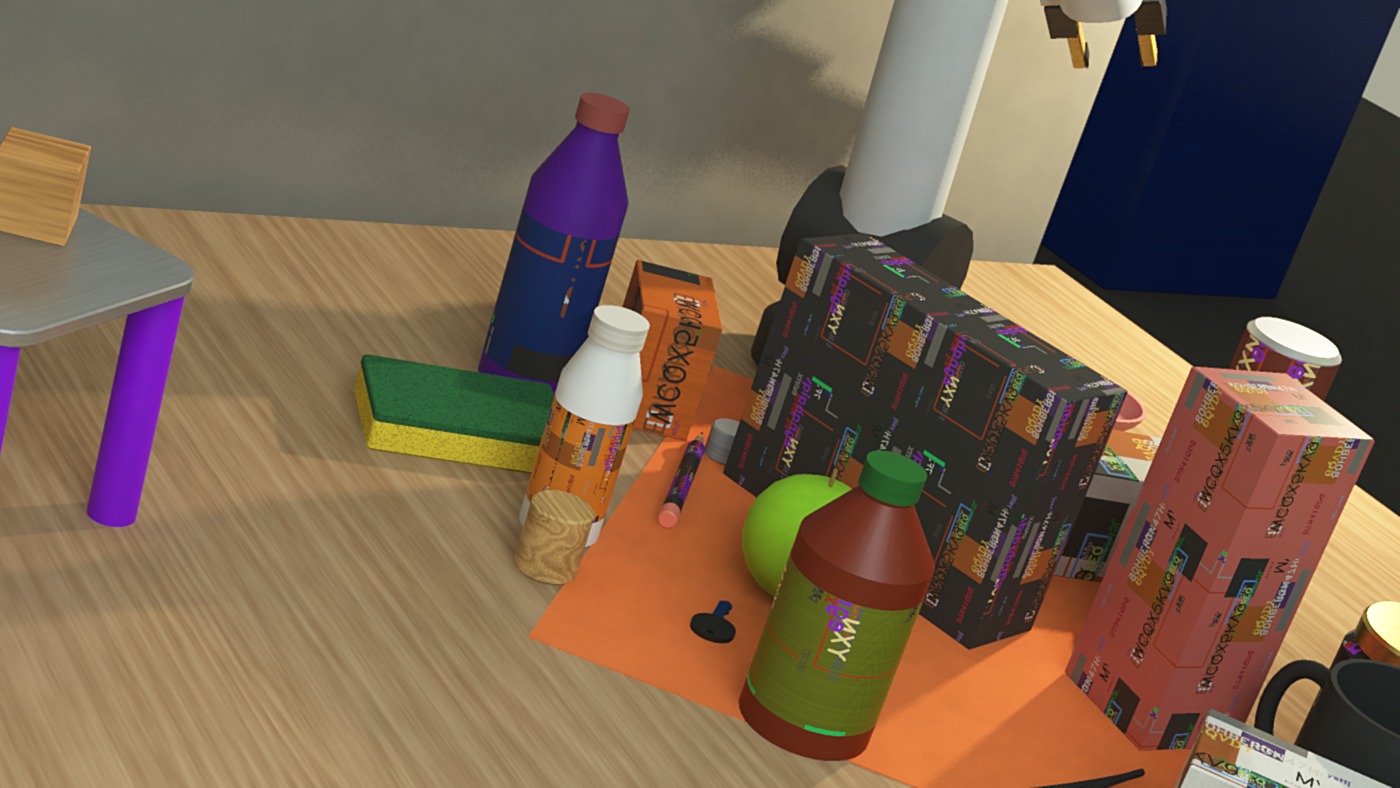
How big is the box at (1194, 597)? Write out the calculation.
Real size ≈ 21.0 cm
Endpoints: (1130, 740), (1293, 380)
Size in the image = √((1293 - 1130)² + (740 - 380)²) = 395 px
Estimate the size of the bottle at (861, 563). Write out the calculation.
Real size ≈ 15.5 cm
Endpoints: (793, 753), (900, 455)
Size in the image = √((900 - 793)² + (753 - 455)²) = 317 px
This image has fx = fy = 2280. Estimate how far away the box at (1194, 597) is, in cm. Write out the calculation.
Distance from the camera = focal length · real size / size in the image = 2280 · 21.0 / 395 = 121.2 cm
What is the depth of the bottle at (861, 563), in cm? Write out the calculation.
Distance from the camera = focal length · real size / size in the image = 2280 · 15.5 / 317 = 111.5 cm
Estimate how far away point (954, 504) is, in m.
1.251
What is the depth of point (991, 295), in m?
1.813
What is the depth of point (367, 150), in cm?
158.4
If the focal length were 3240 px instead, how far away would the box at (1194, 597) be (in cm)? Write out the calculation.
Distance from the camera = focal length · real size / size in the image = 3240 · 21.0 / 395 = 172.3 cm
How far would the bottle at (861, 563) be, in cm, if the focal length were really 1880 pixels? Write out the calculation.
Distance from the camera = focal length · real size / size in the image = 1880 · 15.5 / 317 = 91.9 cm
